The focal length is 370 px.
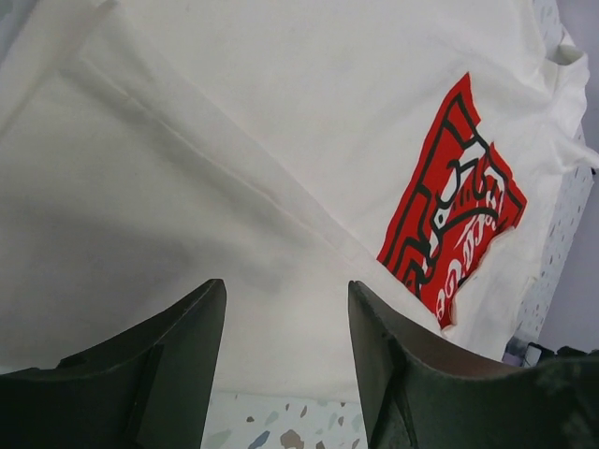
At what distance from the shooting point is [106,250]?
138 mm

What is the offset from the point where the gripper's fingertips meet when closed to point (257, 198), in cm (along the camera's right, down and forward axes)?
(-1.5, -3.9, 3.1)

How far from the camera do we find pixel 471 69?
0.29 m

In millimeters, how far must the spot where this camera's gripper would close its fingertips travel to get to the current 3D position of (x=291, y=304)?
69

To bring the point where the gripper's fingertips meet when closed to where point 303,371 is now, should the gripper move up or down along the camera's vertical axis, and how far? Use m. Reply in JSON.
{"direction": "down", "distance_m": 0.070}

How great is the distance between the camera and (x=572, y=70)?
442 millimetres

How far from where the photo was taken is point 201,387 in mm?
112

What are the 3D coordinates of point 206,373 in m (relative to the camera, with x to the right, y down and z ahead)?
(-0.032, 0.047, 0.117)

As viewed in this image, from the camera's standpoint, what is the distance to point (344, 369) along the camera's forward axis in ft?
0.88

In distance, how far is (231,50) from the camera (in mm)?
153

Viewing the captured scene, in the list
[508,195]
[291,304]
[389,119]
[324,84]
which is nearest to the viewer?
[324,84]

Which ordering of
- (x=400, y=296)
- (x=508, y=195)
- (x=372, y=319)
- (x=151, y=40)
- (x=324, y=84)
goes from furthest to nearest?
(x=508, y=195) → (x=400, y=296) → (x=324, y=84) → (x=151, y=40) → (x=372, y=319)

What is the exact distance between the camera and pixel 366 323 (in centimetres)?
10.6

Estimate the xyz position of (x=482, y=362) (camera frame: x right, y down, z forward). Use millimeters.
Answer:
(35, 27, 71)

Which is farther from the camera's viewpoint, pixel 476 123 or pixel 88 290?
pixel 476 123

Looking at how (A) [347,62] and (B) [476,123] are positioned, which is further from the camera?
(B) [476,123]

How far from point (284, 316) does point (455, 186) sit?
0.661ft

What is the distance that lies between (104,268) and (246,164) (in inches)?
2.93

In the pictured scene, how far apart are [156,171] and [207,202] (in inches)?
1.02

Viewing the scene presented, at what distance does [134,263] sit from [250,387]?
10.5 cm

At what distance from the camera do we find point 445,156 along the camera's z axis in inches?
11.65

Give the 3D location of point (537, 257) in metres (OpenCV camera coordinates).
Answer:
(0.355, 0.046, 0.552)

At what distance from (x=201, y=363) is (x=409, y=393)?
6.9cm

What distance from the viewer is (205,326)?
0.12 m

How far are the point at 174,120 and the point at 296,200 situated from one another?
7.6 centimetres

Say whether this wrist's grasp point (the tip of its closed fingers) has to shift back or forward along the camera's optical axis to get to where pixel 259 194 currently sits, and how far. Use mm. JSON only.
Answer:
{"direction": "forward", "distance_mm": 31}
